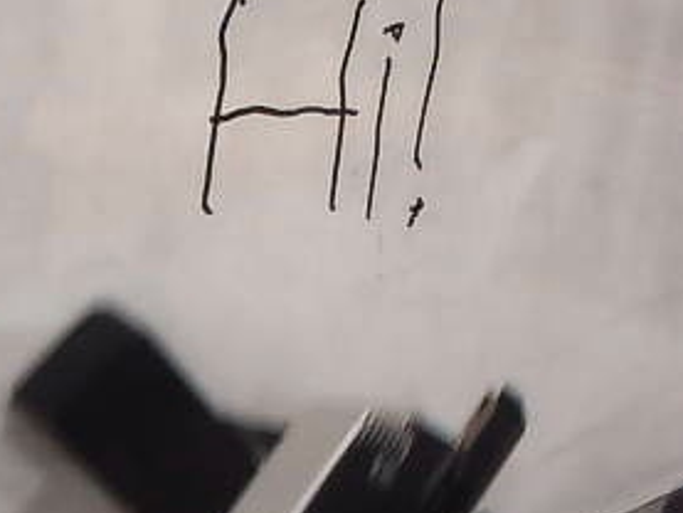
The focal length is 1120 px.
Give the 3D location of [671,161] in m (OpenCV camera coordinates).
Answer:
(0.184, -0.054, 0.653)

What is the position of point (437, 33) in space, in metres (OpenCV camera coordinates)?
(0.041, -0.096, 0.484)

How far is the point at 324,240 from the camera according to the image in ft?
1.569

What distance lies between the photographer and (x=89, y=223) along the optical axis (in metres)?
0.390

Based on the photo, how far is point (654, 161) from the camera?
64.0 centimetres

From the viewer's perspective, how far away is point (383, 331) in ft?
1.725

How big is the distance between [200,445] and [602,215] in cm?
30.6

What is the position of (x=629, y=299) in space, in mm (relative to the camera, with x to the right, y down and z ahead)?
(166, 25, 672)

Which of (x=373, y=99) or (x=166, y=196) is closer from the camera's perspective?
(x=166, y=196)

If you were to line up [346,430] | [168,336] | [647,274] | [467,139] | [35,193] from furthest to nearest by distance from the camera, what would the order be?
[647,274], [467,139], [168,336], [35,193], [346,430]

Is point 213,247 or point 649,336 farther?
point 649,336

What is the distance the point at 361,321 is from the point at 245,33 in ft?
0.521

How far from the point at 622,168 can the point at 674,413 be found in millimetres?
210

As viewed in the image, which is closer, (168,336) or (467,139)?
(168,336)

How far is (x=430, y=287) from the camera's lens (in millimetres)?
540

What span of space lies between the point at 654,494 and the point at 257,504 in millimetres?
527

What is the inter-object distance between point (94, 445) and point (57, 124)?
0.115 metres

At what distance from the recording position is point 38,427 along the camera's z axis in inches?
15.87

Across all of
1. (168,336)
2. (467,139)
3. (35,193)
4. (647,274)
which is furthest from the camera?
(647,274)

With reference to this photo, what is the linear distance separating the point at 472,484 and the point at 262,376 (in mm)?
139

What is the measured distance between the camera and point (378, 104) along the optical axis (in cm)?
47.4

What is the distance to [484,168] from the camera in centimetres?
53.8

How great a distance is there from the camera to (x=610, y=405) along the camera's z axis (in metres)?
0.696
